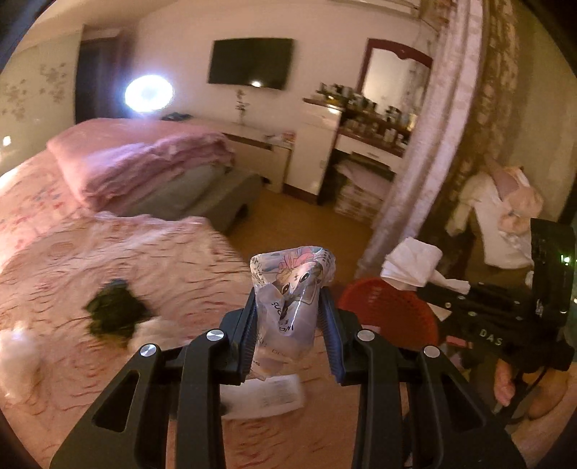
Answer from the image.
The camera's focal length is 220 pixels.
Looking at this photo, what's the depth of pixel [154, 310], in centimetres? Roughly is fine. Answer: About 22 centimetres.
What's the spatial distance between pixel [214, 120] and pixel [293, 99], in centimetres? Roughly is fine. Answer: About 92 centimetres.
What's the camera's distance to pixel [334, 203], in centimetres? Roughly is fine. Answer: About 184 centimetres.
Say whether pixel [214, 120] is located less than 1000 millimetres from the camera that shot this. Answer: No.
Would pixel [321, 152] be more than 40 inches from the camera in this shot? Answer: Yes.
